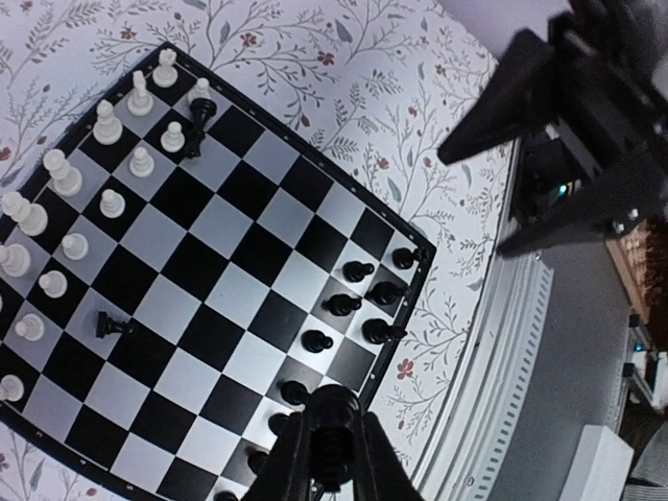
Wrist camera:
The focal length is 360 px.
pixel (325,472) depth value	70 millimeters
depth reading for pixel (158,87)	214 millimeters
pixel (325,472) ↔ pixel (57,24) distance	347 millimeters
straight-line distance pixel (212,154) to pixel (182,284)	88 millimeters
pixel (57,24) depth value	194 millimeters
